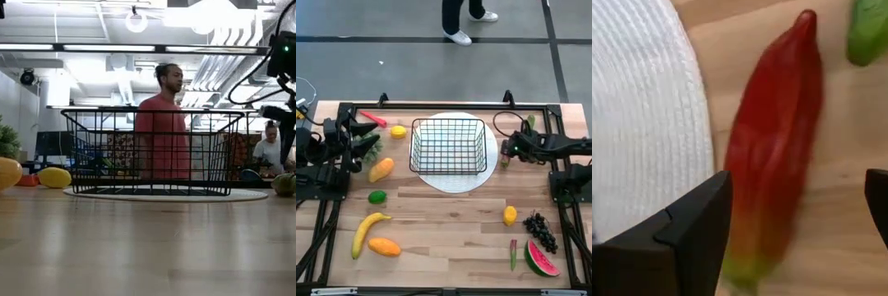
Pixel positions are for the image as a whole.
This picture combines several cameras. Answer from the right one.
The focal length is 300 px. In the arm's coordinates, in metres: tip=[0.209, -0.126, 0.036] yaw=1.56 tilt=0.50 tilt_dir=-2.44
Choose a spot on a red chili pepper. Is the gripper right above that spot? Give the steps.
Red chili pepper: at (772, 148)
Where the gripper would land: (826, 165)
Error right in the picture ≈ -0.021 m
Error up in the picture ≈ 0.010 m
Picture right, in the arm's axes = (cos(yaw), sin(yaw)) = (cos(1.56), sin(1.56)) = (0.011, 1.000)
Picture up, in the arm's axes = (-sin(yaw), cos(yaw)) = (-1.000, 0.011)
Move = error right × picture right + error up × picture up = -0.021 × (0.011, 1.000) + 0.010 × (-1.000, 0.011) = (-0.010, -0.021) m
Goal = tip + move = (0.209, -0.126) + (-0.010, -0.021) = (0.199, -0.147) m
Distance to move = √((-0.010)² + (-0.021)²) = 0.023 m
Lined up (within 0.02 m)? 0.023 ≥ 0.02, so no
